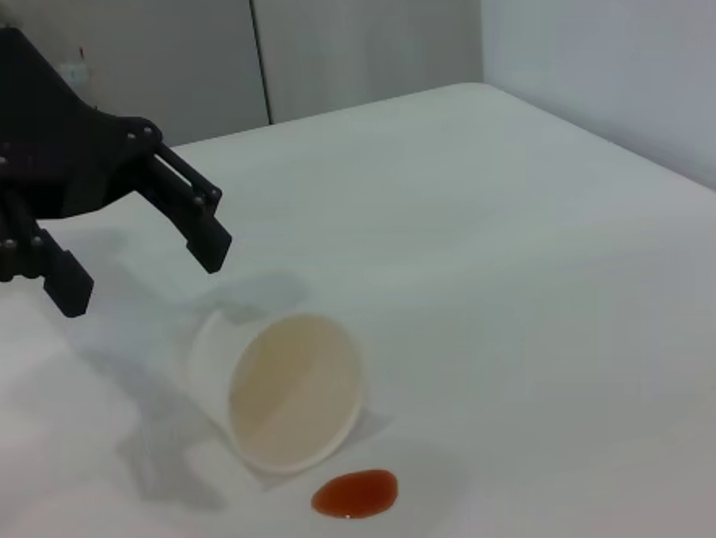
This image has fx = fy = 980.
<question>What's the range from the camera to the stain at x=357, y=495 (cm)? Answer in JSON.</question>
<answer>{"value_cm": 43.2}</answer>
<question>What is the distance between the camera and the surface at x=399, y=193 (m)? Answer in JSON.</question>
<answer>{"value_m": 0.729}</answer>
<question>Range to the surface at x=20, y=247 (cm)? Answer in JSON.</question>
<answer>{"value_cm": 38.4}</answer>
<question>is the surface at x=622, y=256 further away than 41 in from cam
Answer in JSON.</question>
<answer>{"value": false}</answer>
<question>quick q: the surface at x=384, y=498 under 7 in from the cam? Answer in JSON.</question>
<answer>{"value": false}</answer>
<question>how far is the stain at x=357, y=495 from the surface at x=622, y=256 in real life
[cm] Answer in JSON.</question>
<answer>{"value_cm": 26.7}</answer>
